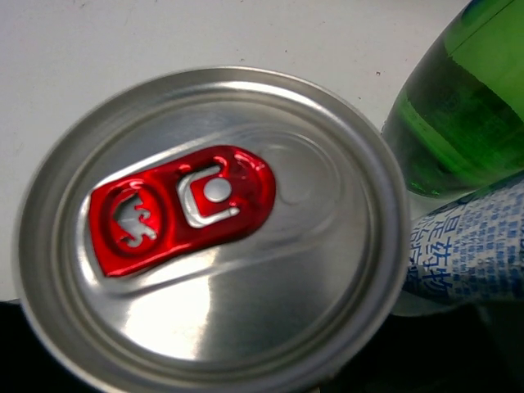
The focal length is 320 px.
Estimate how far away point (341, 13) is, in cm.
22.1
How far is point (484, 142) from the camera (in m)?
0.117
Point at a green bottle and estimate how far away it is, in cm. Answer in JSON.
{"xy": [453, 130], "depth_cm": 12.3}
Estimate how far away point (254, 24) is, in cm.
21.7
